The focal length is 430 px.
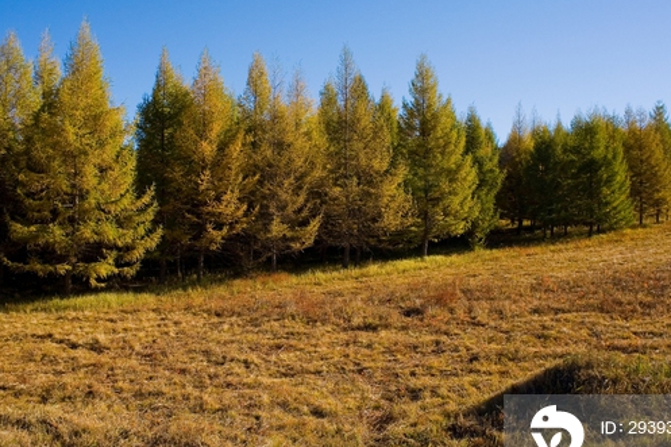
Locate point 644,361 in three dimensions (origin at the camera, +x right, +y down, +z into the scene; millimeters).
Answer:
(4982, 2253, 7535)

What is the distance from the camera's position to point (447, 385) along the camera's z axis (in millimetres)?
7710

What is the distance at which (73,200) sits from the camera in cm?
1693

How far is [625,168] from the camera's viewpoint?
36.6 m

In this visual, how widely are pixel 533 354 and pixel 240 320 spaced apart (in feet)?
26.7

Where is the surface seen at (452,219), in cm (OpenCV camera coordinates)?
(706, -22, 2731)

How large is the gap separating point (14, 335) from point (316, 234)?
15.5 m

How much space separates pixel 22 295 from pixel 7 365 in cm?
1173

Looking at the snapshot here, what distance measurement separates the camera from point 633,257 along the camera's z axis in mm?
22868

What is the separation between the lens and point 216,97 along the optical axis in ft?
69.2

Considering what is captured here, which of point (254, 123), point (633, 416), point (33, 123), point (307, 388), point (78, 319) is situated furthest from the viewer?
point (254, 123)

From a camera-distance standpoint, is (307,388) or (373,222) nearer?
(307,388)

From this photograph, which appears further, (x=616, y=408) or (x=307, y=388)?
(x=307, y=388)

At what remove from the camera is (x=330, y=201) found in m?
24.8

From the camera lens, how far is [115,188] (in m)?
17.0

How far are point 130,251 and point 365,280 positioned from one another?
10.6 meters

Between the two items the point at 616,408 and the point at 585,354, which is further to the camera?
the point at 585,354

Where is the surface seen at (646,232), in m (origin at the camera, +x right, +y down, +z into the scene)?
(22.91, 0.76, 34.79)

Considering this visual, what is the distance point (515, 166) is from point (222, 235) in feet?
108

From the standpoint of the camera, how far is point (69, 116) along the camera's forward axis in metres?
16.4

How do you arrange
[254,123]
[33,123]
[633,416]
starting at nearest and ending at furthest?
[633,416], [33,123], [254,123]

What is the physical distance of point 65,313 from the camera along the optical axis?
46.4ft

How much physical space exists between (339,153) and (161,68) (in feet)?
35.7
